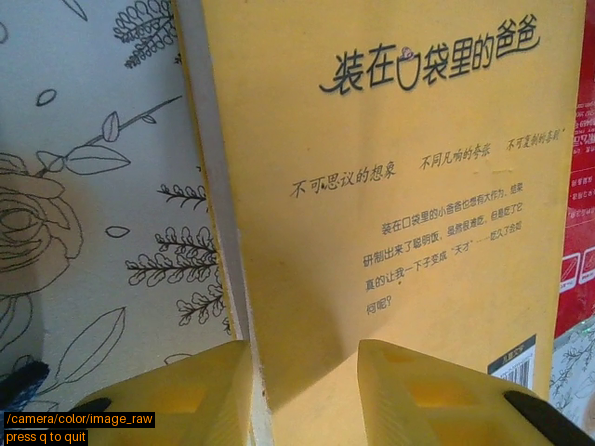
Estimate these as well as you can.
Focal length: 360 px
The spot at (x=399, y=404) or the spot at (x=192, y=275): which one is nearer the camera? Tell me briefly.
The spot at (x=399, y=404) sits closer.
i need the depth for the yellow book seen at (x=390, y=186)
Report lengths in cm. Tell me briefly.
It's about 9.7 centimetres away.
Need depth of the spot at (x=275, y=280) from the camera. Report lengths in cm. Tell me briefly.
Approximately 8.6 centimetres.
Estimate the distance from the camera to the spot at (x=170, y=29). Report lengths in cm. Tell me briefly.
Approximately 7.8 centimetres.
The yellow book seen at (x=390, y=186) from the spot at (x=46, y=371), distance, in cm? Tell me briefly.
9.2 centimetres
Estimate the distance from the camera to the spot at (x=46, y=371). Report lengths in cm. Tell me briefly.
7.8 centimetres from the camera.
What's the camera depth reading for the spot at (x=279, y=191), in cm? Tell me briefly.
I'd estimate 8.2 centimetres.
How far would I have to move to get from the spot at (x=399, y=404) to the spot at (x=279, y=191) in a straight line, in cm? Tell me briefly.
Straight line: 4.8 centimetres.
